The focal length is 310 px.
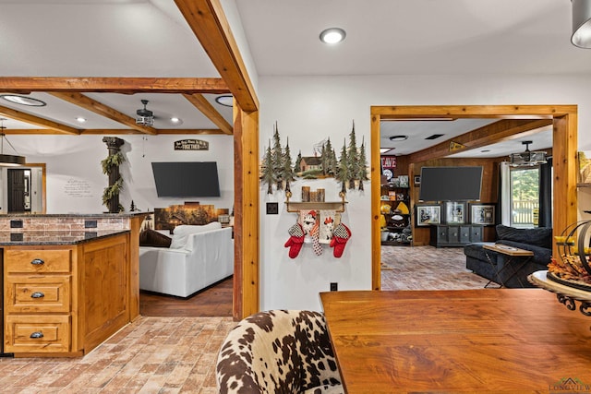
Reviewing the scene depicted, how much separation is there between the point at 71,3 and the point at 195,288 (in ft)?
10.3

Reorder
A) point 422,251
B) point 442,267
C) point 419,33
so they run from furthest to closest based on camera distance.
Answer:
point 422,251 > point 442,267 > point 419,33

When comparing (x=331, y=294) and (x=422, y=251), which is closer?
(x=331, y=294)

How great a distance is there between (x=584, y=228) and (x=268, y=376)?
3.75 feet

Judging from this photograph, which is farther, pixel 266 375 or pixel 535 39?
pixel 535 39

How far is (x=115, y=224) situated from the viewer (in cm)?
312

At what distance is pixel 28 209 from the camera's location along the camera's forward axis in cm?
672

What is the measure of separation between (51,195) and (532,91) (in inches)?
317

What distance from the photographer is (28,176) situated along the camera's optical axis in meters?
6.67

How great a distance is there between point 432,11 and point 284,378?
7.48 ft

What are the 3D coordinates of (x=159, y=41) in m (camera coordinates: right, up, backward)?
(-1.11, 1.26, -2.48)

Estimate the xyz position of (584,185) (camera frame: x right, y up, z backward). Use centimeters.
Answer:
(269, 11, -283)

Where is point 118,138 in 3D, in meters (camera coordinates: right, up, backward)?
(-3.53, 1.16, -6.09)

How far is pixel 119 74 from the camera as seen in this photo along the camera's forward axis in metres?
2.85

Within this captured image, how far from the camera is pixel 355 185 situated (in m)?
3.00

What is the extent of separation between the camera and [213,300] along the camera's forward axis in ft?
12.4

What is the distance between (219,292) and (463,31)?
3874mm

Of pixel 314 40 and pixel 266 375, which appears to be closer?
pixel 266 375

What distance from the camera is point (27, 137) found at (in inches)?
246

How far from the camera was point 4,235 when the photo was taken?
281 cm

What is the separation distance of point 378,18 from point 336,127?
1.08m

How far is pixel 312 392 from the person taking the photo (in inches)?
46.3

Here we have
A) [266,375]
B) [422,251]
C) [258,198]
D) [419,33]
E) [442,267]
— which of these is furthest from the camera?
[422,251]
